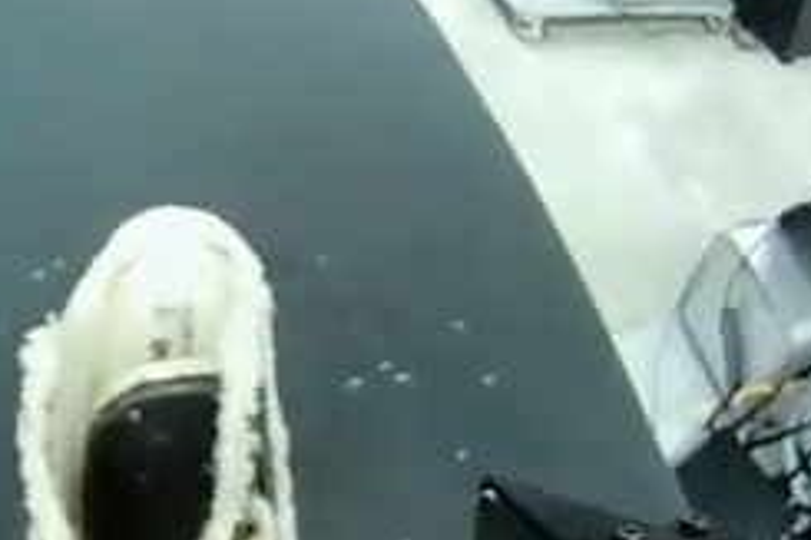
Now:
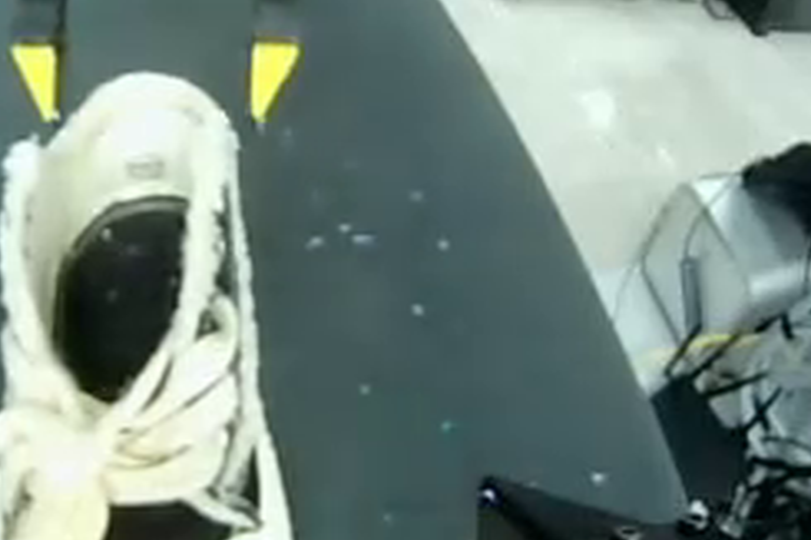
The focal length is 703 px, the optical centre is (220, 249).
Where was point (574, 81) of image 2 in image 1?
[604, 123]
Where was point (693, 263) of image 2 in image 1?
[733, 314]
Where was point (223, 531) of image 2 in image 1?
out of view
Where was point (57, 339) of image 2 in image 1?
[86, 527]
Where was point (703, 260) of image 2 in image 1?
[743, 310]
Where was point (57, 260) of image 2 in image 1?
[83, 431]
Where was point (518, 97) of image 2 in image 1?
[550, 147]
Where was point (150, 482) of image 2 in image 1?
out of view
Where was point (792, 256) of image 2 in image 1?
out of view
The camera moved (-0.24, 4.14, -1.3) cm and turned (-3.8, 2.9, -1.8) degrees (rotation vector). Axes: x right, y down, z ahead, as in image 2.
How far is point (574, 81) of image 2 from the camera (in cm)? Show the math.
Match in image 1: (604, 123)
Lens distortion: too large to triangulate
Estimated depth ~ 146.1 cm
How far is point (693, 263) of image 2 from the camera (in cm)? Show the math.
Match in image 1: (733, 314)
Lens distortion: too large to triangulate
Estimated depth ~ 86.9 cm
